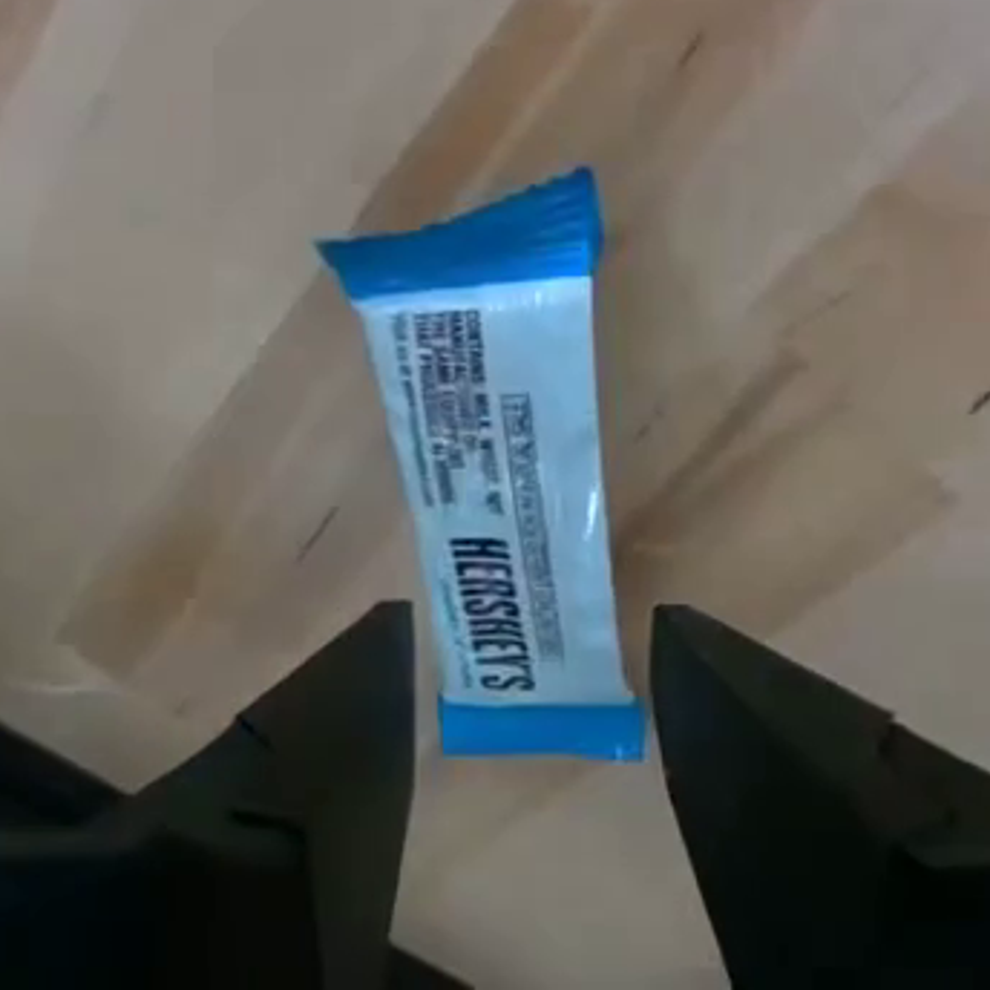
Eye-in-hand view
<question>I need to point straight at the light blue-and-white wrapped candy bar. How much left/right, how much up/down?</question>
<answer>Left: 4 mm / up: 15 mm</answer>
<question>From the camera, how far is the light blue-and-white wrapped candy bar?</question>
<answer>120 mm</answer>
